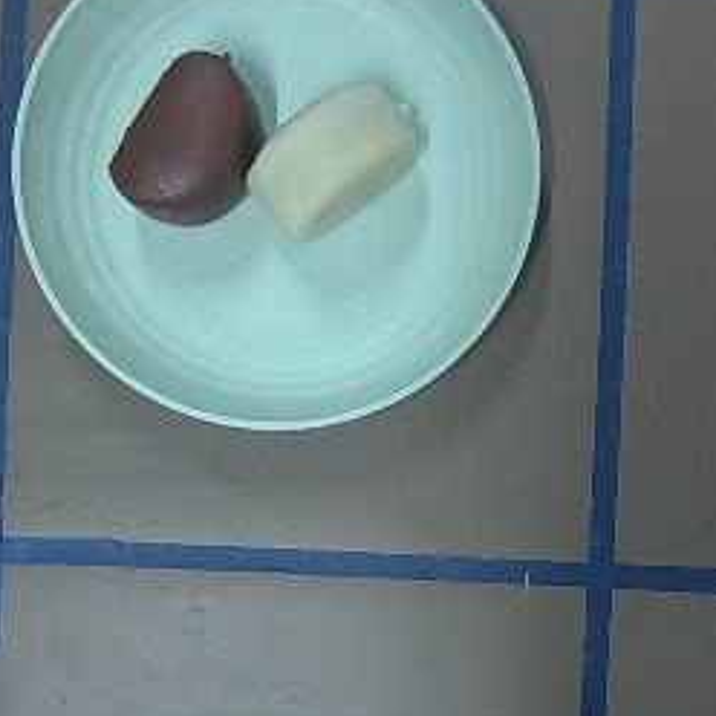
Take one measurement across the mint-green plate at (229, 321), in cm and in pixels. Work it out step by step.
True size ~ 19.8 cm
Edges: (15, 167), (538, 167)
Size in the image = 538 - 15 = 523 px
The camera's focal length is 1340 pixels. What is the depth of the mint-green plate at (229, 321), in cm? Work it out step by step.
Distance from the camera = focal length * true size / size in the image = 1340 * 19.8 / 523 = 50.7 cm
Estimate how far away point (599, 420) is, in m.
0.529
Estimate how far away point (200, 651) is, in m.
0.528
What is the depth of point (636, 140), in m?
0.529
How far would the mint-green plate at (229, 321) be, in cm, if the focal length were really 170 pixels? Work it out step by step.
Distance from the camera = focal length * true size / size in the image = 170 * 19.8 / 523 = 6.4 cm
